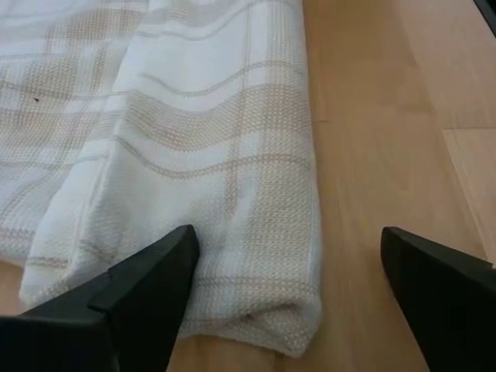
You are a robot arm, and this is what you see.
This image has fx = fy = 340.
aim check on the towel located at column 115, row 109, tolerance 0.04 meters
Nope.
Measured only along the gripper's pointing direction, how far away from the fingertips is the towel in m?
0.037
